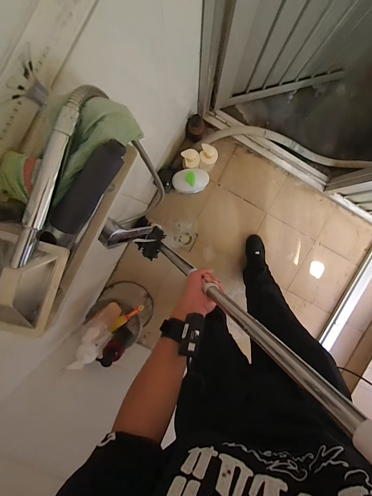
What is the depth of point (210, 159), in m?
1.152
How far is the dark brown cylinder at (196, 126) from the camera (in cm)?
118.0
